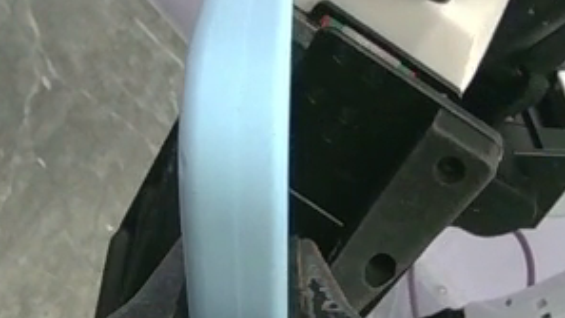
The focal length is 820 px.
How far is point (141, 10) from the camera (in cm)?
77.5
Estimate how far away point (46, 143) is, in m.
0.592
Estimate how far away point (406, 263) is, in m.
0.223
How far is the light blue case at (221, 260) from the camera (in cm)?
8.8
